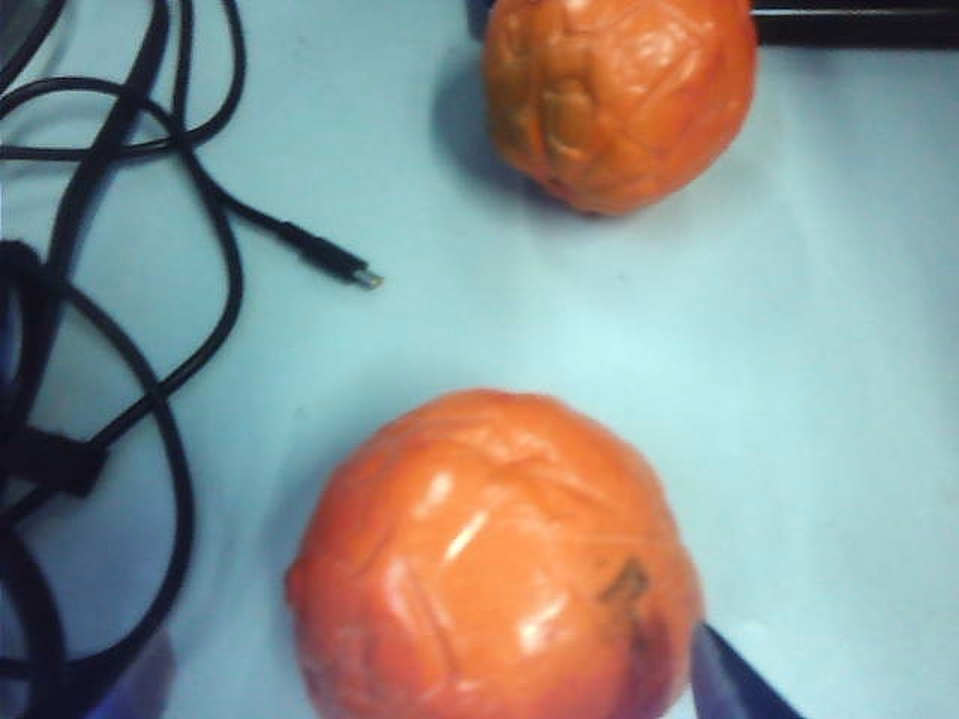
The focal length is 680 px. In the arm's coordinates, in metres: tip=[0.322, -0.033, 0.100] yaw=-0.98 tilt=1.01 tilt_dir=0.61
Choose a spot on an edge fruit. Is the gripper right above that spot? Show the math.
Edge fruit: at (495, 562)
Spot straight below the gripper: (429, 639)
Error right in the image ≈ 0.009 m
Error up in the image ≈ 0.011 m
Image right, in the arm's axes = (cos(yaw), sin(yaw)) = (cos(-0.98), sin(-0.98)) = (0.557, -0.830)
Image up, in the arm's axes = (-sin(yaw), cos(yaw)) = (0.830, 0.557)
Move = error right × image right + error up × image up = 0.009 × (0.557, -0.830) + 0.011 × (0.830, 0.557) = (0.014, -0.001) m
Target = tip + move = (0.322, -0.033) + (0.014, -0.001) = (0.336, -0.034) m
Distance to move = √(0.014² + (-0.001)²) = 0.014 m
Lined up (within 0.02 m)? 0.014 < 0.02, so yes
